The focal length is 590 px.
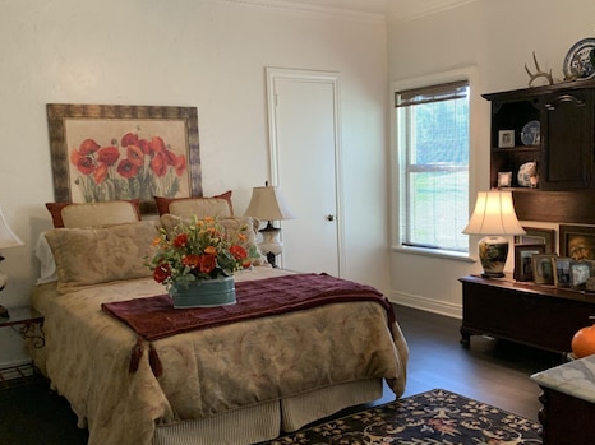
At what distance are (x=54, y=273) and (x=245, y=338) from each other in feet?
5.88

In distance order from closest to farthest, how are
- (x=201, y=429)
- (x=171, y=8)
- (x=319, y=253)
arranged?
(x=201, y=429), (x=171, y=8), (x=319, y=253)

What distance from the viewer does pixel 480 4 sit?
4.91 metres

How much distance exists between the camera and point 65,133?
4238mm

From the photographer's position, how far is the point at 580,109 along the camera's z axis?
3.98 metres

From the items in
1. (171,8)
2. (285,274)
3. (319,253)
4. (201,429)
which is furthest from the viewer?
(319,253)

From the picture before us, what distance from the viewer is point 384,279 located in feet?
19.7

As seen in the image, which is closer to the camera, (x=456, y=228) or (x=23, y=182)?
(x=23, y=182)

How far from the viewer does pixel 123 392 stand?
2542 millimetres

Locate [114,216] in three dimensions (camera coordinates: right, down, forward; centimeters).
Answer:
(-129, -4, 417)

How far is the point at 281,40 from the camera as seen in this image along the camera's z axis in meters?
5.21

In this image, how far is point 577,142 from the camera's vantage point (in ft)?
13.2

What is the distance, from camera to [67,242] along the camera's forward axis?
3701 millimetres

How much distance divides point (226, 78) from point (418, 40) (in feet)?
6.03

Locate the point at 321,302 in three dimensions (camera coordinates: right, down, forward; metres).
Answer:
(0.13, 0.43, 3.18)

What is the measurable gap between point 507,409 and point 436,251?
2.37 metres

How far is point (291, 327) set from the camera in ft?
9.99

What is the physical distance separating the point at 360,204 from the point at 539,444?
3263 millimetres

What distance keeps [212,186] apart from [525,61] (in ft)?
8.62

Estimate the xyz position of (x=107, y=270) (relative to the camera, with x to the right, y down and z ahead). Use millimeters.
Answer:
(-1207, 310, 3751)

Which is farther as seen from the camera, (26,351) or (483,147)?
(483,147)

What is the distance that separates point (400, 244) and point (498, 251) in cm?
163

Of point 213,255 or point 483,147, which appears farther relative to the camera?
point 483,147
